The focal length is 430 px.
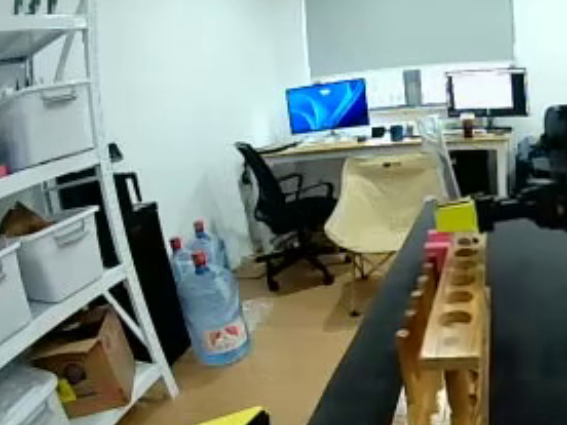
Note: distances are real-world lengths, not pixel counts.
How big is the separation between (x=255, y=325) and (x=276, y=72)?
6.669ft

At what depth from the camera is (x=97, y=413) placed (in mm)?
1337

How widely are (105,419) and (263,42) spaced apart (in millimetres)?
2720

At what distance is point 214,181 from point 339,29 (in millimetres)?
1452

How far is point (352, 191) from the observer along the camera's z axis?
2.111 meters

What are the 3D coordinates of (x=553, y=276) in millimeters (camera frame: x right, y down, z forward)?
(331, 77, 457)

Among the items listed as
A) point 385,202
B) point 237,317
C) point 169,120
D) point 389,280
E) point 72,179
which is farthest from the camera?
point 169,120

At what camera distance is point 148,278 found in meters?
1.848

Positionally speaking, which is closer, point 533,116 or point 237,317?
point 237,317

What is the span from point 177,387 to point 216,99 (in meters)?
1.785

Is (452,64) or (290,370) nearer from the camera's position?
(290,370)

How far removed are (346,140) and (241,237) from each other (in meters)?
0.989

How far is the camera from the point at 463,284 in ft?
1.021

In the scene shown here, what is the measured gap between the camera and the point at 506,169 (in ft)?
7.877

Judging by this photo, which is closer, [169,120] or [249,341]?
[249,341]

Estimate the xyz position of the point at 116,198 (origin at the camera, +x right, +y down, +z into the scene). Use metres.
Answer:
(-0.622, -0.063, 1.507)

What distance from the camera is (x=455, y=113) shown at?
269.0 cm

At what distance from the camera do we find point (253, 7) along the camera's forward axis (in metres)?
2.994

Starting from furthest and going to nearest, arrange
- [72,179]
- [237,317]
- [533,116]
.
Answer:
[533,116] > [237,317] > [72,179]

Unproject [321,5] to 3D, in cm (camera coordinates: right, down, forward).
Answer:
(19.0, -159.4, 308.2)

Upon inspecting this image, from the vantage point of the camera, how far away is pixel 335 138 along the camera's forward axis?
9.989 feet

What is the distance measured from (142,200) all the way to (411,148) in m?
1.531

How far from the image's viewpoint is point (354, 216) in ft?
6.695
